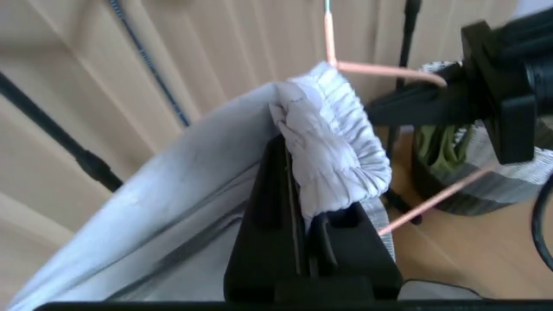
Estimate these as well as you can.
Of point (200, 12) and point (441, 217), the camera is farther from point (441, 217).
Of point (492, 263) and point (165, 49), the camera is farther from point (492, 263).
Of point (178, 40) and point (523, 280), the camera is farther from point (523, 280).
